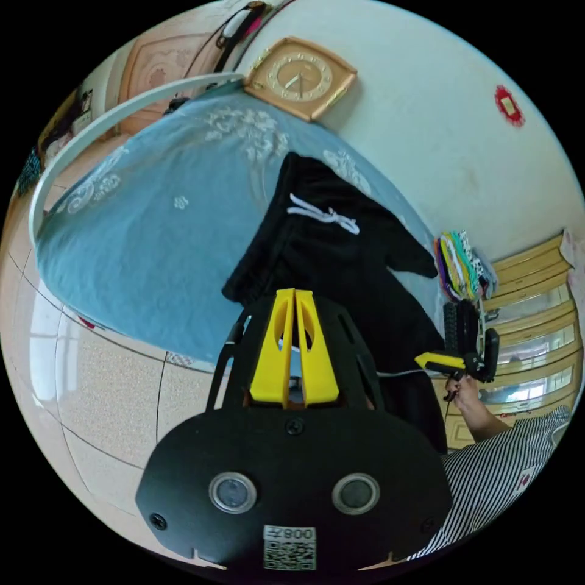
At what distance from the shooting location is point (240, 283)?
21.3 cm

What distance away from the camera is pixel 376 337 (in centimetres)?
33.9

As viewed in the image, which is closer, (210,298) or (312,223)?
(210,298)

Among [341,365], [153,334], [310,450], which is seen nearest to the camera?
[310,450]

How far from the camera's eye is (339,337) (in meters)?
0.084

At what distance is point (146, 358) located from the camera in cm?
48.9

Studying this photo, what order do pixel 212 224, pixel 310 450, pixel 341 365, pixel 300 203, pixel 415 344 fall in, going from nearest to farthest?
pixel 310 450, pixel 341 365, pixel 212 224, pixel 300 203, pixel 415 344

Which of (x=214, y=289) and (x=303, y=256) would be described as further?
(x=303, y=256)

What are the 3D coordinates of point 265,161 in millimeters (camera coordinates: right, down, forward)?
(-63, -297, 305)

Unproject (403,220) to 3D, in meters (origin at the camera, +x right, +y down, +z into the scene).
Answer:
(0.491, -0.343, 0.638)

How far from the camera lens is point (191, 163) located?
21.5cm

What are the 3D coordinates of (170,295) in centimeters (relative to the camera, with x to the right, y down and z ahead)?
(-14.6, -0.2, 17.2)

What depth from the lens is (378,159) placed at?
0.640 metres

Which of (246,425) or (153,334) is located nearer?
(246,425)

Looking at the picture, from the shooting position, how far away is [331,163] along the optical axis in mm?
453

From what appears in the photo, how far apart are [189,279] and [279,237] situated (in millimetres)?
141

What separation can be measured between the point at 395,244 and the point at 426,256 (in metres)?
0.329

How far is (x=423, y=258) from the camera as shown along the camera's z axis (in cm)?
62.4

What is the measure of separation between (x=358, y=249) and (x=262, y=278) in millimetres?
236

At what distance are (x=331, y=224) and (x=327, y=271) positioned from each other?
0.105 meters

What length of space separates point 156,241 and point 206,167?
0.559 feet

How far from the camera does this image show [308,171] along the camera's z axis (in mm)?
330

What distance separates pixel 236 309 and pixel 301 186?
271 millimetres
